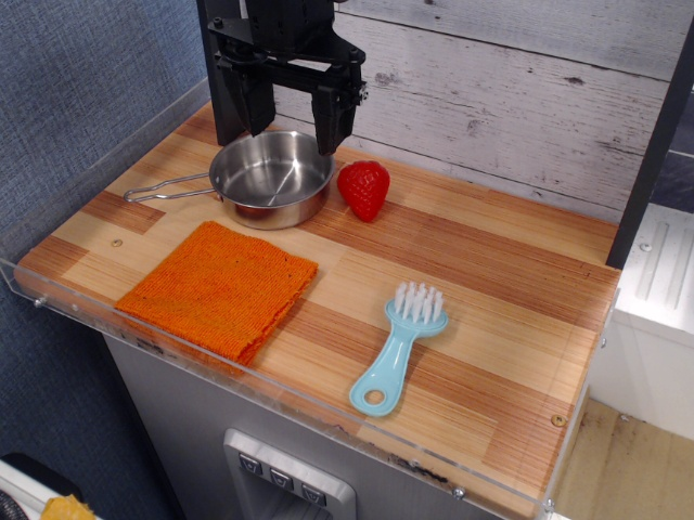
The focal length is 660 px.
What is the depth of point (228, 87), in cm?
39.9
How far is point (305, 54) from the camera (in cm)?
35.7
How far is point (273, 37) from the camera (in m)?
0.36
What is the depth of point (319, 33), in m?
0.37
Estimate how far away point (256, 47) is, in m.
0.37
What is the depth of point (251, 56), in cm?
39.5
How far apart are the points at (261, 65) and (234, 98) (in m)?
0.03
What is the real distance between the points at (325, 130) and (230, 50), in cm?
7.5
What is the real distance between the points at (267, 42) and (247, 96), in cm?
4.7
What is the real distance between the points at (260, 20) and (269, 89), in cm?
6.9
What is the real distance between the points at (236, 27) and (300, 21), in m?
0.05
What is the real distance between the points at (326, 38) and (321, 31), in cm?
0.8
